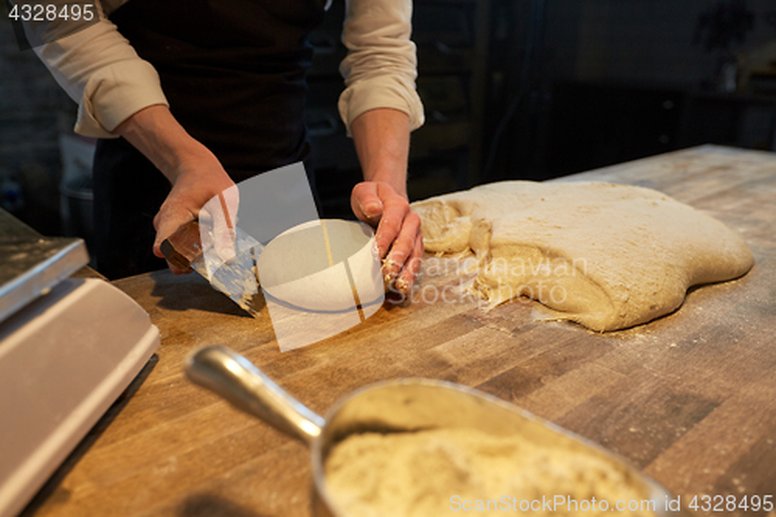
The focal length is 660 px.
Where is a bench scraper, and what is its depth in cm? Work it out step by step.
Location: (214, 266)
Edge pixels: (171, 235), (263, 295)
Span in pixels = √((263 − 171)² + (295 − 235)²) = 110 px
True span ≈ 14.0 cm
Distance = focal length × true span / span in pixels = 660 × 14.0 / 110 = 84.0 cm
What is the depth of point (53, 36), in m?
0.900
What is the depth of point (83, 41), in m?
0.901
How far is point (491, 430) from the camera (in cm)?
55.4
